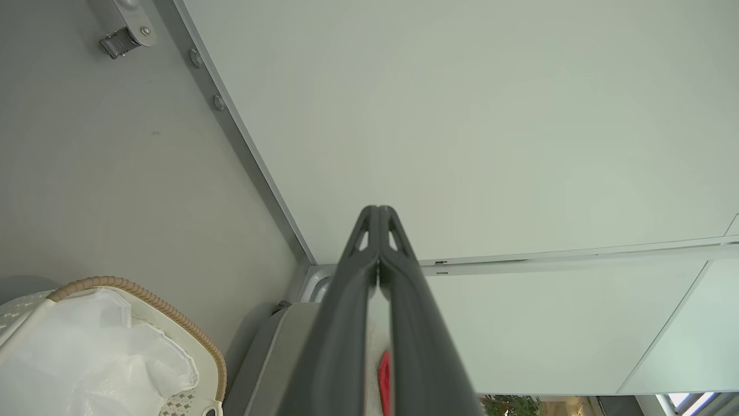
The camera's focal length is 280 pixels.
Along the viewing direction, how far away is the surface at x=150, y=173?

51.2 centimeters

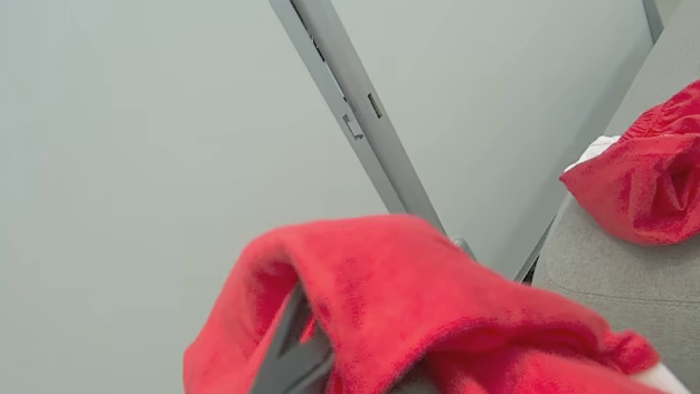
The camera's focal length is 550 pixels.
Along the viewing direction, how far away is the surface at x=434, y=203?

87.1 centimeters

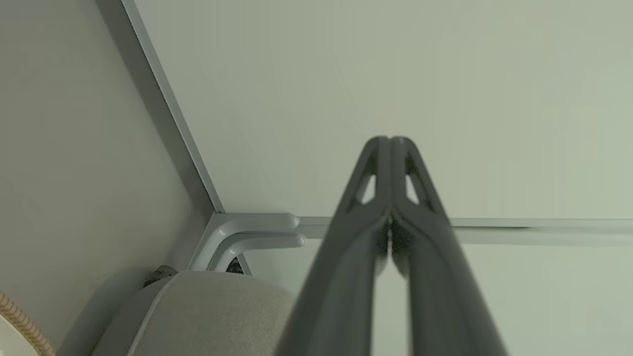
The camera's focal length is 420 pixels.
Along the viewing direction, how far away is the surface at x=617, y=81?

59.4 centimeters

